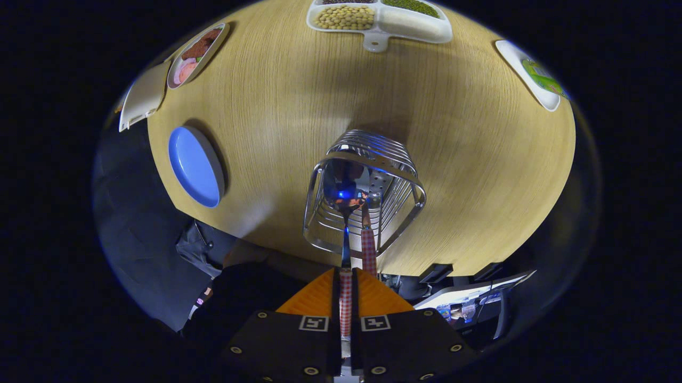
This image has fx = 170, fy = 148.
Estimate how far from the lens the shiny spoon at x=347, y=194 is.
6.1 in

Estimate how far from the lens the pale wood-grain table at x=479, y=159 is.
6.3 in

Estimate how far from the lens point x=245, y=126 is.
7.8 in

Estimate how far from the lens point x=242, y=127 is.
7.9 in

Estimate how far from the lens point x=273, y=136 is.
8.0 in

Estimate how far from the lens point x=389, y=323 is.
2.3 in

